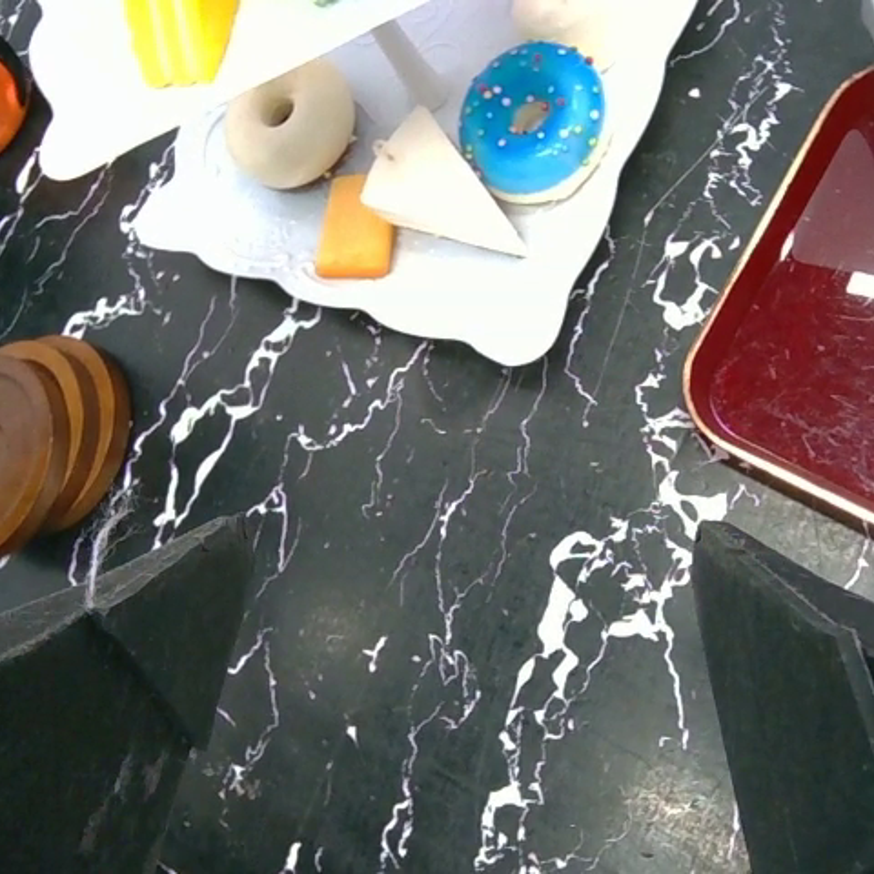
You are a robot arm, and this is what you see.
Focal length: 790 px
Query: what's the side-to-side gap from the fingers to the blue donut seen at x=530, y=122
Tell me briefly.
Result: Something like 2.1 cm right.
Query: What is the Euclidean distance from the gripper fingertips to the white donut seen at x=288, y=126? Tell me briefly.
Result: Roughly 30.3 cm.
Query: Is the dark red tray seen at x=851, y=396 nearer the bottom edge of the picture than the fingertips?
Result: No.
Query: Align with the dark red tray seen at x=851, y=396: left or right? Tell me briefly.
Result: Right, as far as I can tell.
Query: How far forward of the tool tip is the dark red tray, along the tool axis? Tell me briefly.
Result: Approx. 12.1 cm.
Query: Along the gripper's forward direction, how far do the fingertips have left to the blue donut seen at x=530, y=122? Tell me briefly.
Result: Roughly 23.7 cm ahead of the tips.
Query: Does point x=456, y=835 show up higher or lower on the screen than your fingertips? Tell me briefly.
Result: In the shot, point x=456, y=835 appears lower than the fingertips.
